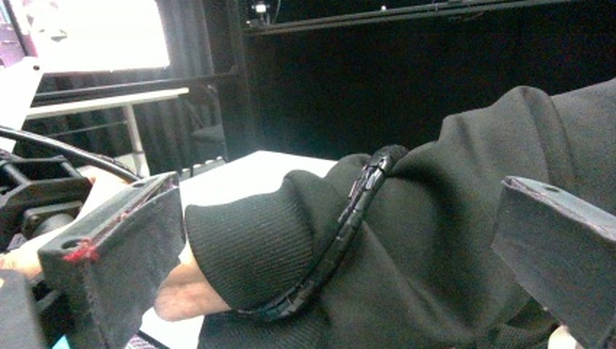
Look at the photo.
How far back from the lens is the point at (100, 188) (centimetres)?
Roughly 20.3 centimetres from the viewpoint.
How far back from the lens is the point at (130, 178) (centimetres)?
Roughly 21.3 centimetres from the viewpoint.
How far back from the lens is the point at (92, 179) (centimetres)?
Roughly 20.6 centimetres from the viewpoint.
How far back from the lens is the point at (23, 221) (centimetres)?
Roughly 17.3 centimetres from the viewpoint.
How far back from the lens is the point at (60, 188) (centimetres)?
Roughly 18.4 centimetres from the viewpoint.
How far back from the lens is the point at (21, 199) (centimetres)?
Roughly 16.6 centimetres from the viewpoint.
